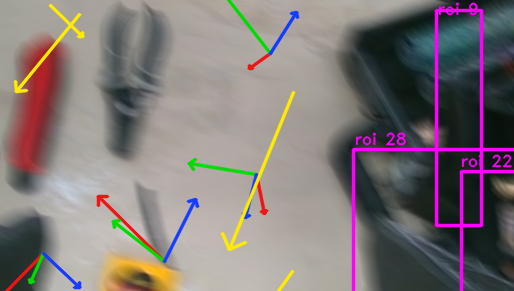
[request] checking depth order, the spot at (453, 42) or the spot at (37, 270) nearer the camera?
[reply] The spot at (37, 270).
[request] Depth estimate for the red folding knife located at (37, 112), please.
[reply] About 20.3 inches.
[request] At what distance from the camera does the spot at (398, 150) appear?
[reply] About 20.4 inches.
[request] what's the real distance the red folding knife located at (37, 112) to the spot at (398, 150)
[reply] About 13.8 inches.
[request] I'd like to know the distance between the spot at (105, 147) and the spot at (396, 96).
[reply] About 11.8 inches.
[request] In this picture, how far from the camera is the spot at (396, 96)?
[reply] About 22.0 inches.
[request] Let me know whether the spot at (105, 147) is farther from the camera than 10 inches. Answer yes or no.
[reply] Yes.
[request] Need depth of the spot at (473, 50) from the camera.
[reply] About 22.2 inches.
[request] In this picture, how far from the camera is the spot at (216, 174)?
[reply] About 20.7 inches.
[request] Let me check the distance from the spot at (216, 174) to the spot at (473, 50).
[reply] About 11.6 inches.
